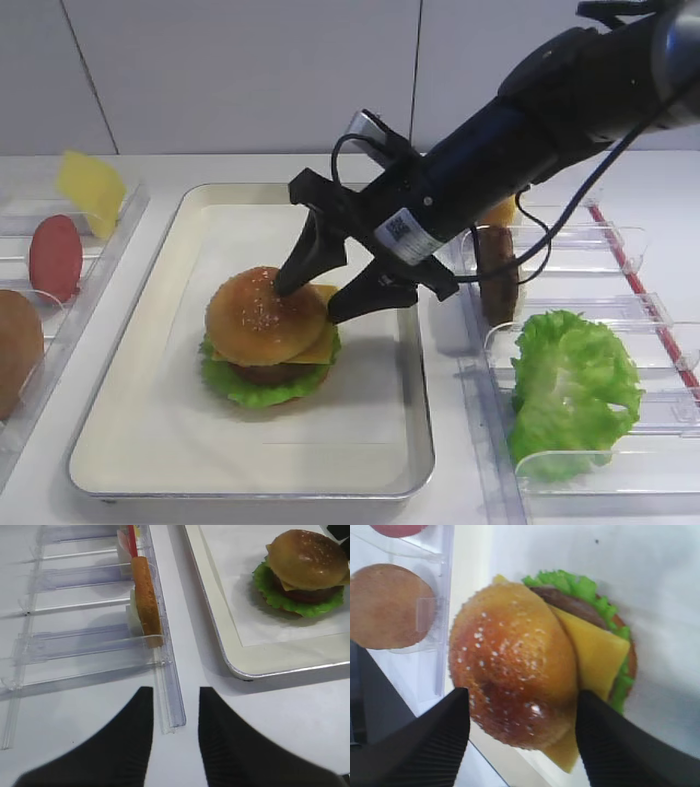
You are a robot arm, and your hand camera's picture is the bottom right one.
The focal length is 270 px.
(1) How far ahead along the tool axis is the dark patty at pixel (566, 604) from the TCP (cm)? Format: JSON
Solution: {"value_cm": 2.5}
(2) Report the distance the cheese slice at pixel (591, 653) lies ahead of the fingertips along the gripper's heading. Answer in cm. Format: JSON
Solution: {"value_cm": 0.5}
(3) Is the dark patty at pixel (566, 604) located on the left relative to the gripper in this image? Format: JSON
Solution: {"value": false}
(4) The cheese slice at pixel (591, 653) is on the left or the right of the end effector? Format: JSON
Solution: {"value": "right"}
